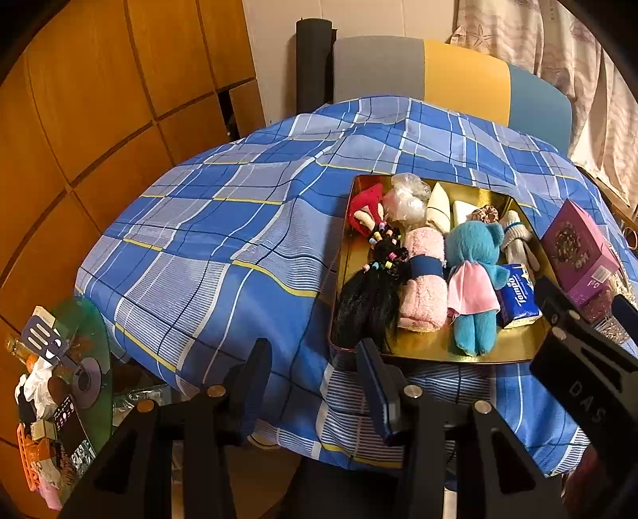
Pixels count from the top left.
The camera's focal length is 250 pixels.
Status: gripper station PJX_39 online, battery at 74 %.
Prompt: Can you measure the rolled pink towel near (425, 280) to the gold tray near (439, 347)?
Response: around 7.2 cm

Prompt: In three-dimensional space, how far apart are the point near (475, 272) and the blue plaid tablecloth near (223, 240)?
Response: around 34.1 cm

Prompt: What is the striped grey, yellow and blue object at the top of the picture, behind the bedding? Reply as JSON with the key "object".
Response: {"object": "headboard"}

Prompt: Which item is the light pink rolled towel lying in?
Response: The light pink rolled towel is lying in the gold tray.

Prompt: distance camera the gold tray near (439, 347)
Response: around 22.3 cm

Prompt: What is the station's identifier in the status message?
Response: The station's identifier is PJX_39.

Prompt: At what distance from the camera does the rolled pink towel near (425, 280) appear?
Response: around 22.9 cm

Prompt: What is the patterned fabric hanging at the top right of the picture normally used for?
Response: covering a window

